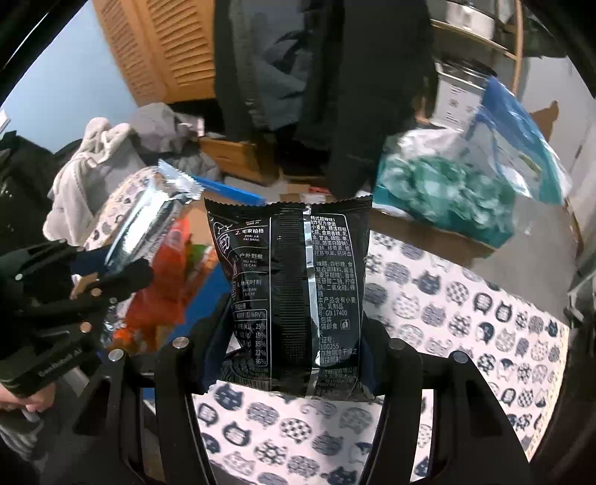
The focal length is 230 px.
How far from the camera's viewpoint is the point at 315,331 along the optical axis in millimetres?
83

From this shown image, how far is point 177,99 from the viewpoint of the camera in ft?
2.424

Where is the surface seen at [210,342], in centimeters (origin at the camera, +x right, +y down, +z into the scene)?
(-2.9, 3.7, 7.6)

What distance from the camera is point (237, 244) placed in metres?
0.098

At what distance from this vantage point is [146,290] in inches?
8.25

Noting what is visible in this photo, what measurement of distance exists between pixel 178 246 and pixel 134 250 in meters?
0.130

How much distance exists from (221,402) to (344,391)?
0.822 ft

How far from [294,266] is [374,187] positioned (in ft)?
1.305

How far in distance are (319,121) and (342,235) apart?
52.1 centimetres

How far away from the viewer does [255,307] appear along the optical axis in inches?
3.41

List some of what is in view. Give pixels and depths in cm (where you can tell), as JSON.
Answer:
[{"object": "cat-print cloth", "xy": [465, 335], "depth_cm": 24.9}, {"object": "silver pack", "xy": [145, 220]}, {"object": "black snack packet", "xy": [294, 291], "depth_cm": 8.7}, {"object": "blue plastic bag", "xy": [521, 141]}]

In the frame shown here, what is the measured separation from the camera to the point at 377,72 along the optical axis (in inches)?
11.26

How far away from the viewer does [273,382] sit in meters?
0.081

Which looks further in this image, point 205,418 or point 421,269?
point 421,269

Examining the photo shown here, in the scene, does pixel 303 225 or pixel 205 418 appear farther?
pixel 205 418

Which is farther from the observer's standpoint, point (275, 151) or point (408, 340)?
point (275, 151)

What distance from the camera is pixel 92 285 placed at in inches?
3.99

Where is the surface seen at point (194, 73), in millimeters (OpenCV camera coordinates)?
(-329, -586, 596)
